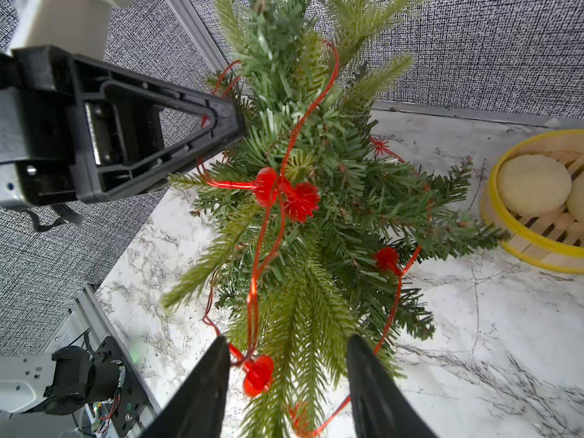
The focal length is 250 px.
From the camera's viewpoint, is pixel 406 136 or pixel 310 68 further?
pixel 406 136

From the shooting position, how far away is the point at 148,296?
23.16 inches

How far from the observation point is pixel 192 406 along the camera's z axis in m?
0.064

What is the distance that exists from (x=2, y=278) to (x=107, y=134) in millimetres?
771

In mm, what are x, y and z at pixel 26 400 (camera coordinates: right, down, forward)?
(-408, 261, 373)

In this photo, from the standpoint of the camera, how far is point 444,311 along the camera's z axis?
0.353 m

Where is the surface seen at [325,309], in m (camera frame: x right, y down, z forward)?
(0.022, 0.057, 0.167)

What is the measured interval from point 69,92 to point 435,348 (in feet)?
1.428

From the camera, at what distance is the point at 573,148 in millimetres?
332

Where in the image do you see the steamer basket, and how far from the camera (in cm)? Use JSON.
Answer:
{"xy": [560, 257], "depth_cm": 29.3}

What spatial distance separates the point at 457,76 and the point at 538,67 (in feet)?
0.330

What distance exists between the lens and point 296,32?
0.130m

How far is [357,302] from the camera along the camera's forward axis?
0.188 m

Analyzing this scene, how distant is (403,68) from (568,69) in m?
0.351

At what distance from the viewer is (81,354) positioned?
448 mm

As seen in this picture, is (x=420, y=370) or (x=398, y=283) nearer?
(x=398, y=283)

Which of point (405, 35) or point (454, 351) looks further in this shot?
point (405, 35)

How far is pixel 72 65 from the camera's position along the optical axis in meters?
0.111
